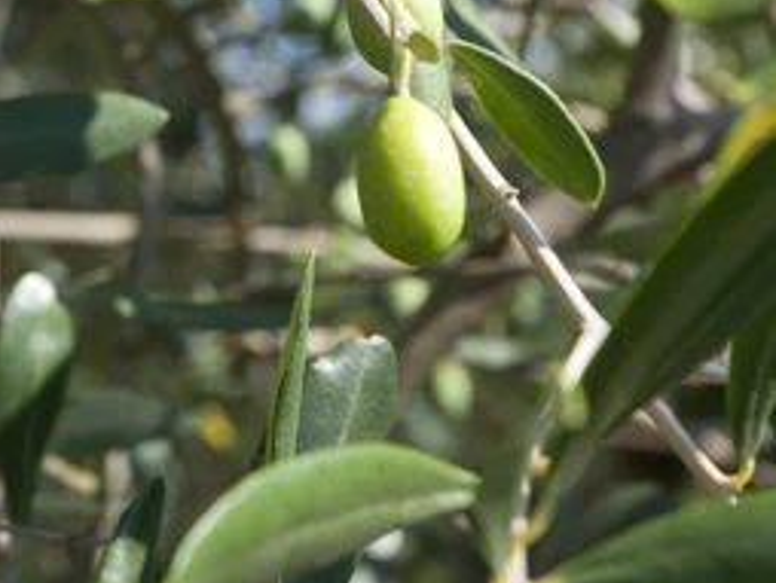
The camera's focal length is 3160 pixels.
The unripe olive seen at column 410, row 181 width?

11 millimeters

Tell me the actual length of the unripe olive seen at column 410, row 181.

18 millimeters

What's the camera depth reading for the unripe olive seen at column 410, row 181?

332 millimeters

